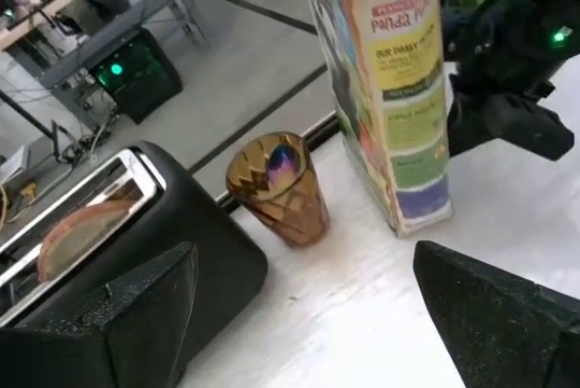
1. Before I do anything, I need to know how wide the pale bagel at column 80, row 231 is.
1.1 in.
2. Which is nearest the camera out of the pale bagel at column 80, row 231 and the purple-and-blue spoon at column 282, row 165?
The pale bagel.
